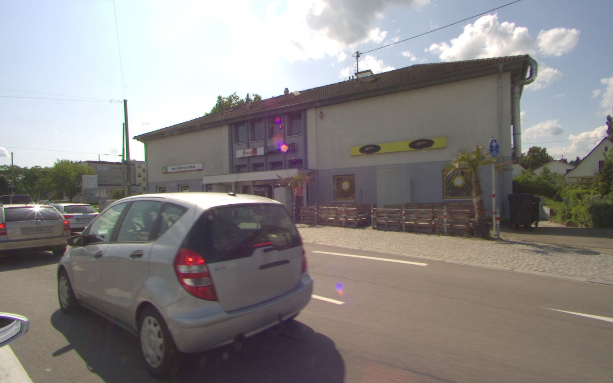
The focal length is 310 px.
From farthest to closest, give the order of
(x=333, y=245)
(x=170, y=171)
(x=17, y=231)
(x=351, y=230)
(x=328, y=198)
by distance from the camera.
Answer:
(x=170, y=171)
(x=328, y=198)
(x=351, y=230)
(x=333, y=245)
(x=17, y=231)

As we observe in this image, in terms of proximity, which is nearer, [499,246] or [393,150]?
[499,246]

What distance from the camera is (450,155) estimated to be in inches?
599

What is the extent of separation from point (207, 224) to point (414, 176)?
14.9 m

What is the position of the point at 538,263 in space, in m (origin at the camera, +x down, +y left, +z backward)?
(1.43, -5.20, -7.03)

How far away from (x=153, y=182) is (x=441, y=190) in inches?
929

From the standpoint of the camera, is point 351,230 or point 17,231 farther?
point 351,230

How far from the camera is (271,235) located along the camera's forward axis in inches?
151

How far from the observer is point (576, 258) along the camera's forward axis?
7.24m

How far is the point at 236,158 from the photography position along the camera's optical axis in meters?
22.5

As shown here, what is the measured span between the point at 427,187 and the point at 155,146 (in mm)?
22854

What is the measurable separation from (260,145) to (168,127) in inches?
448

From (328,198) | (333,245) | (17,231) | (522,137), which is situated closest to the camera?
(17,231)

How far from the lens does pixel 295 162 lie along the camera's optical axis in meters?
20.3

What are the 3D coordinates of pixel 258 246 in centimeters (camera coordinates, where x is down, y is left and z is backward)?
(62, 64, -415)

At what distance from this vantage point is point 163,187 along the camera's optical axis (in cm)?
2929

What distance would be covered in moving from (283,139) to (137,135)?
15782 mm

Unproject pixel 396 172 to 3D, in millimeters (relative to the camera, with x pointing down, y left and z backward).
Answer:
(-1260, -4761, -16765)

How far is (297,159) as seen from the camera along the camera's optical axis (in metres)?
20.0

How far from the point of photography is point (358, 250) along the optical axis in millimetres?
9394

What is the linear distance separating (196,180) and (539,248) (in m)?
22.3

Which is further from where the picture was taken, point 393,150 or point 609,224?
point 609,224

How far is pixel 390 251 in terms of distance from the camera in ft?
29.6
